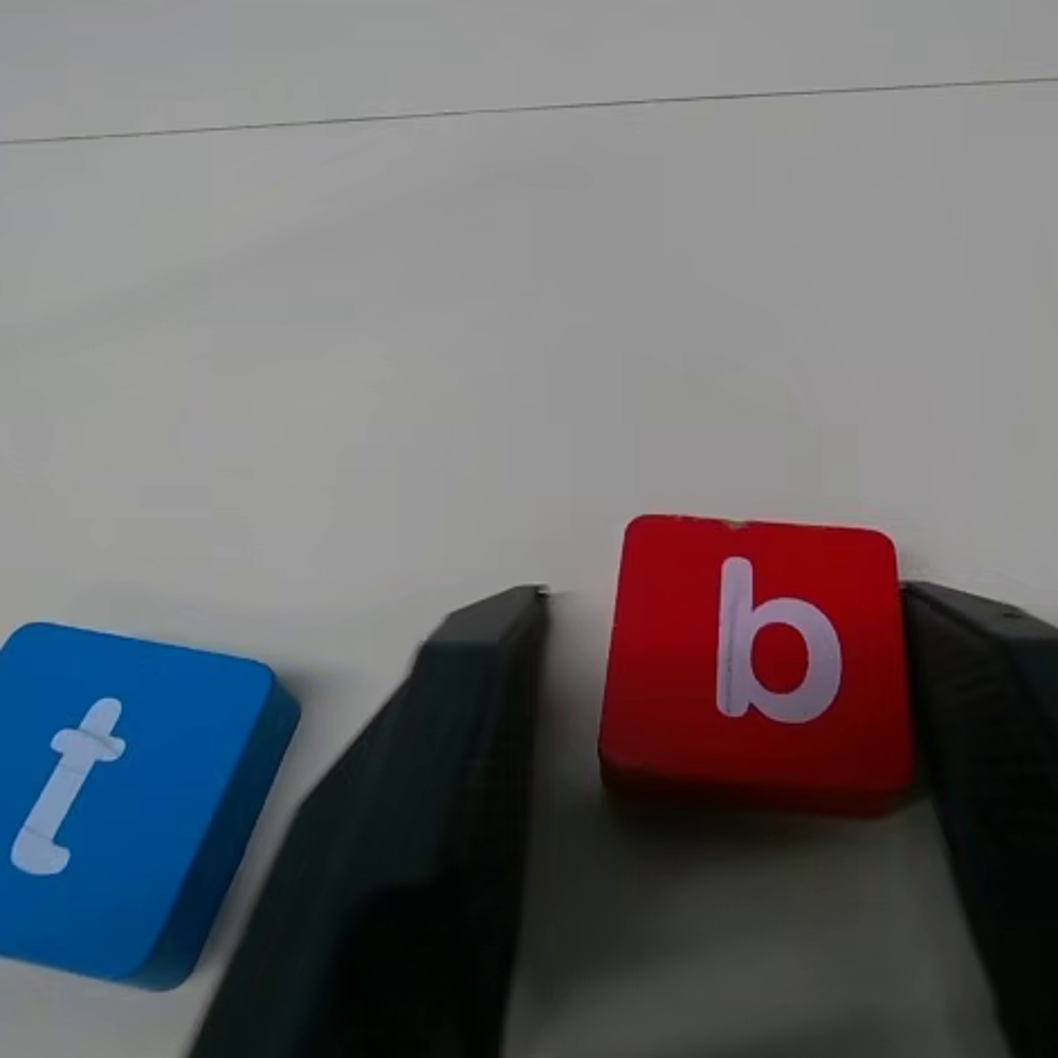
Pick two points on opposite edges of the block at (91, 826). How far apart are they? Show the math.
Real size ≈ 3.3 cm
Opposite edges: (59, 966), (134, 640)
Apparent size = √((134 - 59)² + (966 - 640)²) = 335 px
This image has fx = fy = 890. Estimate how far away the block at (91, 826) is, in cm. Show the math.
Distance = focal length × real size / apparent size = 890 × 3.3 / 335 = 8.8 cm
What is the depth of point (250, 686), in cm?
9.6
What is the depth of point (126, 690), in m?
0.095
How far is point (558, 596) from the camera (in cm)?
11.2
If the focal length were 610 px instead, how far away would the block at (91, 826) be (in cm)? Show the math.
Distance = focal length × real size / apparent size = 610 × 3.3 / 335 = 6.0 cm
